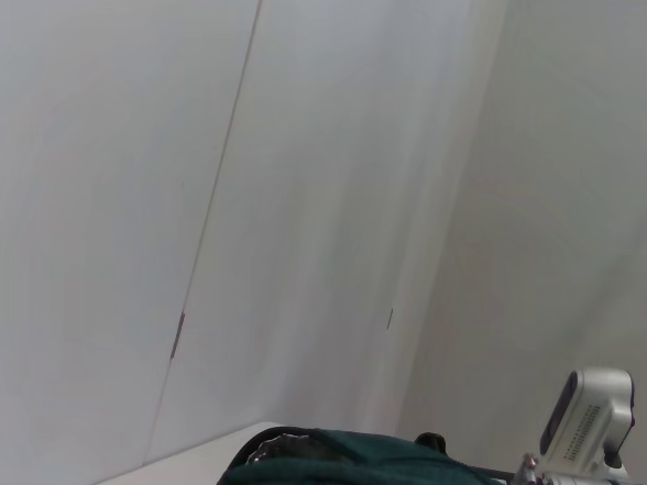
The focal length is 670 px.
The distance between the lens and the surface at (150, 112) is 49.3 centimetres.
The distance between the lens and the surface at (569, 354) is 154.7 centimetres.
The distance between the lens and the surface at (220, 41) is 55.2 centimetres.
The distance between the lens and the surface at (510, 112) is 163.8 centimetres.
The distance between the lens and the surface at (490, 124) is 164.8 centimetres.
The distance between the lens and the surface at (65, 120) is 42.1 centimetres.
